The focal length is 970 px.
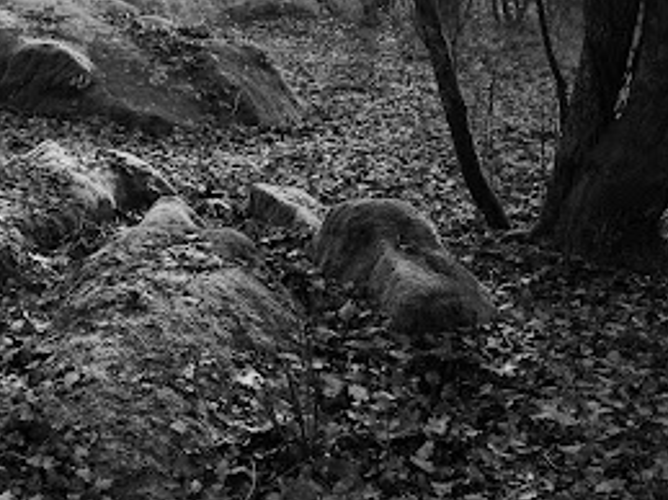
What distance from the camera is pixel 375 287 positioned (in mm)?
6624

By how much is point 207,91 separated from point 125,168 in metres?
3.88

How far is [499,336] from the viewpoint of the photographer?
250 inches

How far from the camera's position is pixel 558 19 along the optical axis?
1902cm

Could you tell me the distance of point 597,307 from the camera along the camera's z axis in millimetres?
6953

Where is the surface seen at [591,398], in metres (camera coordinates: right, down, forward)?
(1.41, 0.83, 5.79)

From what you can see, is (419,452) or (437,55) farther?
(437,55)

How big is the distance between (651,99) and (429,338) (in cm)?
246

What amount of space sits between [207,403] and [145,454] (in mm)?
530

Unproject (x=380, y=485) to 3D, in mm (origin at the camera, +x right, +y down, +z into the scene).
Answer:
(214, 1172, 4958)

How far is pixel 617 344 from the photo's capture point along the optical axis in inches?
255

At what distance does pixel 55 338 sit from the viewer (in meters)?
5.55

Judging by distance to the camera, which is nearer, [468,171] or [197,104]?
[468,171]

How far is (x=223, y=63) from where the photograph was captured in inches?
496

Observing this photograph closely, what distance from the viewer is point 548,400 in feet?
18.8

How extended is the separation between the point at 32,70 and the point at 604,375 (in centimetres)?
804

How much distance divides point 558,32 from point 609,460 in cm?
1434

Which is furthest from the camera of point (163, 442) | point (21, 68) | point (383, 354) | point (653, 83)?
point (21, 68)

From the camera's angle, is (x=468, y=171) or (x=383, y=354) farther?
(x=468, y=171)

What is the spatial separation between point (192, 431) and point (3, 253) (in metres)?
2.56

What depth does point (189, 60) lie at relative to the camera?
40.9ft

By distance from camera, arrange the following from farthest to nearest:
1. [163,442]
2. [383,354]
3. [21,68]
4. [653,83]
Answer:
[21,68] > [653,83] > [383,354] > [163,442]

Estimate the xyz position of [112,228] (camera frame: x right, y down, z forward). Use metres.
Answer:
(-1.80, -0.18, 7.75)
